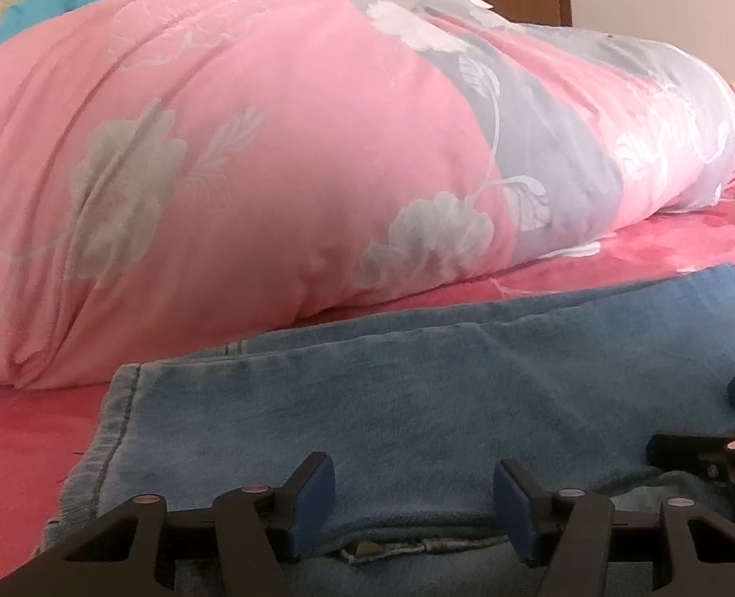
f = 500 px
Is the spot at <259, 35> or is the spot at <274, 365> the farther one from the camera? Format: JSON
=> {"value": "spot at <259, 35>"}
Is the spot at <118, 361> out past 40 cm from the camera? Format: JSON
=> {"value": false}
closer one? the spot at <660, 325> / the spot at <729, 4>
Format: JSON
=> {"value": "spot at <660, 325>"}
